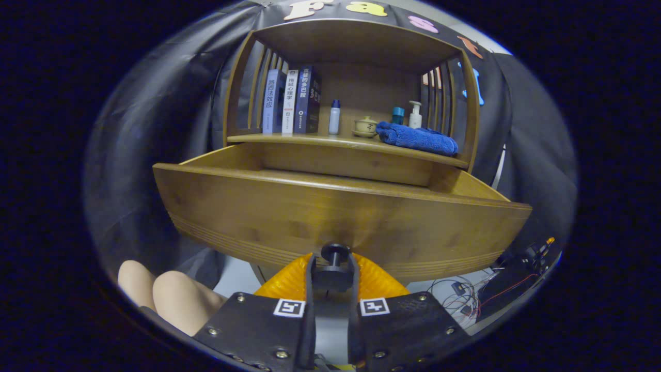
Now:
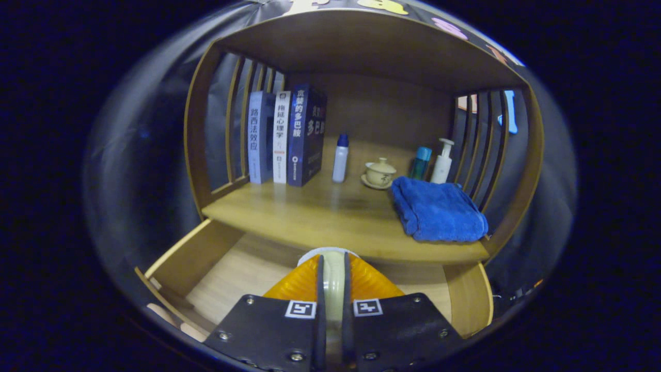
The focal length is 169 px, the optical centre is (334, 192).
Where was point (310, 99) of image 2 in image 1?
[312, 75]
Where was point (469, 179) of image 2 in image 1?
[436, 124]
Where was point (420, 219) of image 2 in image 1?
[396, 131]
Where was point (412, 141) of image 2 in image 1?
[389, 107]
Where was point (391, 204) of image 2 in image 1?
[376, 140]
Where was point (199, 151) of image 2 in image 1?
[237, 95]
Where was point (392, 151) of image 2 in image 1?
[373, 114]
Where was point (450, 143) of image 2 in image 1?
[418, 104]
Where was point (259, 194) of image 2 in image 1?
[271, 137]
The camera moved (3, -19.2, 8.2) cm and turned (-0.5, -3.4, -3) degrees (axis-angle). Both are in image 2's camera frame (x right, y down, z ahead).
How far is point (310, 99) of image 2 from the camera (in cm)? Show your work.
In image 1: (312, 75)
Lens distortion: too large to triangulate
Depth by eye: about 31.5 cm
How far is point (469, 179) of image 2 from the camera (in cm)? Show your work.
In image 1: (436, 124)
Lens distortion: too large to triangulate
Depth by eye: about 31.4 cm
